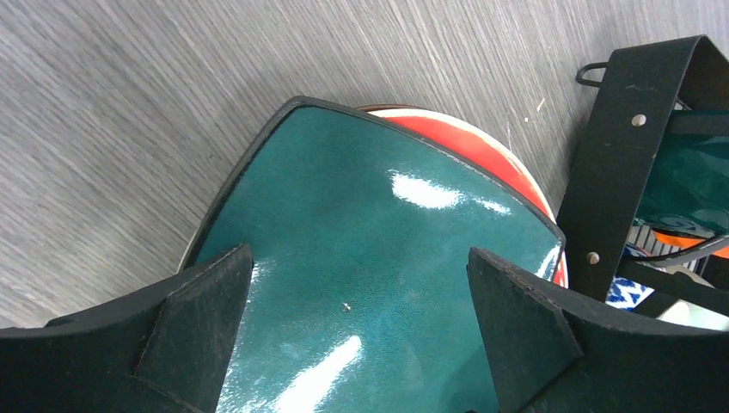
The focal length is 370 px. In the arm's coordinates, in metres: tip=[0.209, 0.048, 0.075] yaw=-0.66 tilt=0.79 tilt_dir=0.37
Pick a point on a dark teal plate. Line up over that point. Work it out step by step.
Dark teal plate: pixel (360, 210)
Spot straight below the gripper: (339, 241)
Error right in the image ≈ 0.010 m
Error up in the image ≈ 0.014 m
Image right, in the arm's axes = (cos(yaw), sin(yaw)) = (cos(-0.66), sin(-0.66)) = (0.790, -0.613)
Image up, in the arm's axes = (-sin(yaw), cos(yaw)) = (0.613, 0.790)
Move = error right × image right + error up × image up = 0.010 × (0.790, -0.613) + 0.014 × (0.613, 0.790) = (0.016, 0.005) m
New position = tip + move = (0.209, 0.048) + (0.016, 0.005) = (0.225, 0.053) m
Length of the move = √(0.016² + 0.005²) = 0.017 m
Lined up to begin with (within 0.02 m)? 0.017 < 0.02, so yes
